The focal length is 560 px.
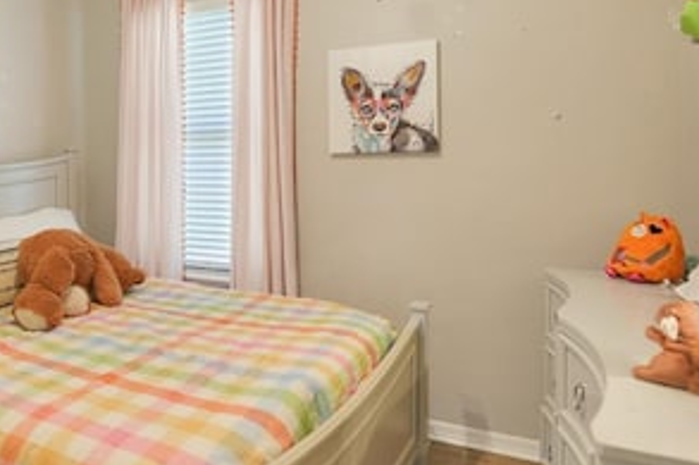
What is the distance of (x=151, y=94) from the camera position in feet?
9.67

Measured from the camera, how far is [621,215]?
2.50m

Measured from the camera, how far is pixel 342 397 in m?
1.65

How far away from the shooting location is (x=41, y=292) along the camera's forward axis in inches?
75.2

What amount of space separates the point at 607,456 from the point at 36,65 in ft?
10.3

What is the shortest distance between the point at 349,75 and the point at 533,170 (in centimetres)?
93

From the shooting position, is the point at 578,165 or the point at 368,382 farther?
the point at 578,165

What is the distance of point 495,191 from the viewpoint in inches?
103

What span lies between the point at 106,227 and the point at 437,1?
2.29 meters

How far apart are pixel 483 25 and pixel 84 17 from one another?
2.36 m

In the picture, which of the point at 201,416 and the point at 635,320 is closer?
the point at 201,416

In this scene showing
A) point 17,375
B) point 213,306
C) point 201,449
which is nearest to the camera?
point 201,449

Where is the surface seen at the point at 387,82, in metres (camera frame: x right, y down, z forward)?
(0.15, -0.73, 2.66)

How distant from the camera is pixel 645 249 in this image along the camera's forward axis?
6.99ft

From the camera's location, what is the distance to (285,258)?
2832 mm

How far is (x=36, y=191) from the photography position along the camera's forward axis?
2833mm

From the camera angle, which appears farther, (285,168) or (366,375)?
(285,168)

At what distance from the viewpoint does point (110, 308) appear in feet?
7.21

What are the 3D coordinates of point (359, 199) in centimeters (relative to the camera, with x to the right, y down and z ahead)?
(1, -18, 279)

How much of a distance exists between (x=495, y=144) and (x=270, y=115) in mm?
1063

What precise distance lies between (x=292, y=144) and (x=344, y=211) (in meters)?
0.43

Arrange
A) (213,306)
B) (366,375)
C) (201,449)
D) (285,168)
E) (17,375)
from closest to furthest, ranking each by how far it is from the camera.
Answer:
(201,449) < (17,375) < (366,375) < (213,306) < (285,168)

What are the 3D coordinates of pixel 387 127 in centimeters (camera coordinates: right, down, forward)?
(15, -51, 268)
